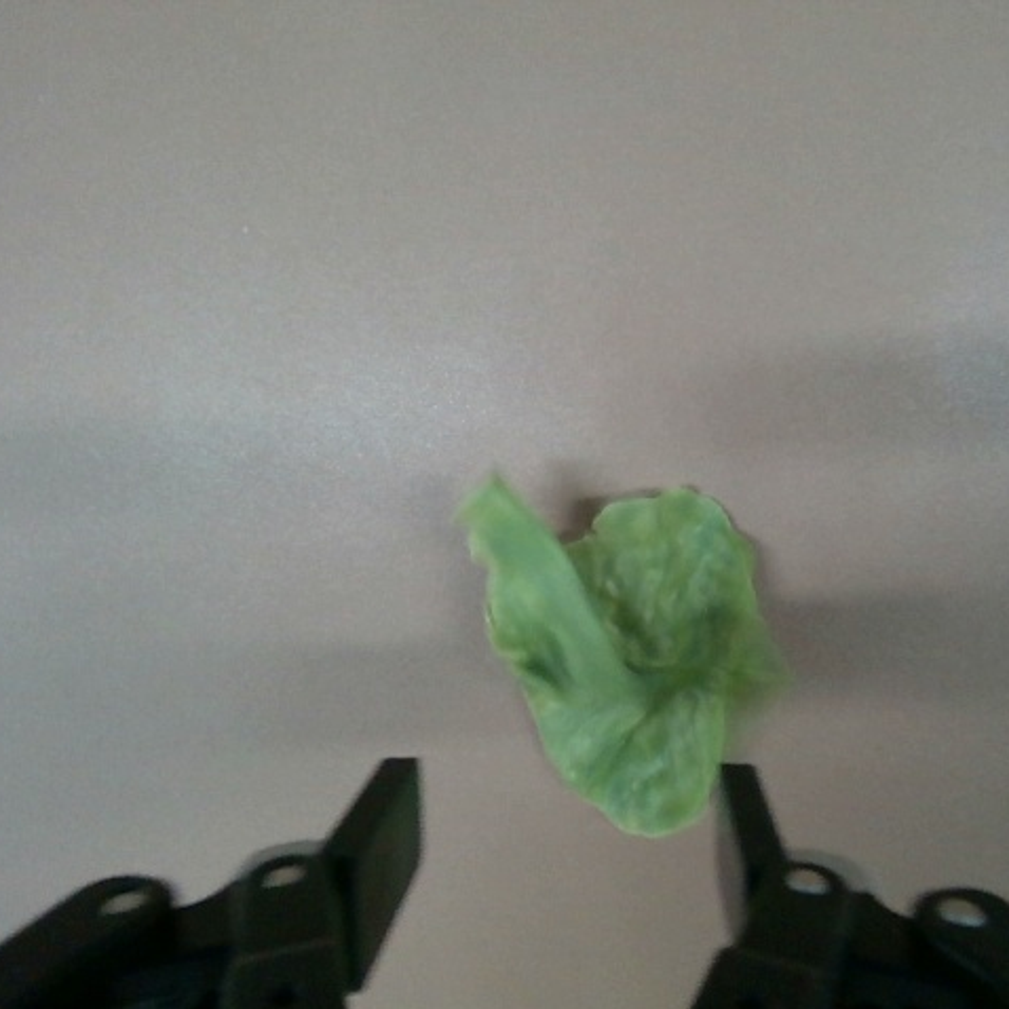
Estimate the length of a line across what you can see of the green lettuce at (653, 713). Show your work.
Real size: about 11.3 cm
Opposite edges: (599, 513), (683, 825)
Apparent size = sqrt((683 - 599)^2 + (825 - 513)^2) = 323 px
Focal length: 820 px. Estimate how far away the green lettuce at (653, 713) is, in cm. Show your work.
Depth = focal length * real size / apparent size = 820 * 11.3 / 323 = 28.7 cm
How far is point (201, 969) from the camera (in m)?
0.104
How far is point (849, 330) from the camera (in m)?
0.257
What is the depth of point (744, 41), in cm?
24.7
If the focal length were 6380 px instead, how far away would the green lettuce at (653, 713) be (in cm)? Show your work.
Depth = focal length * real size / apparent size = 6380 * 11.3 / 323 = 223.2 cm
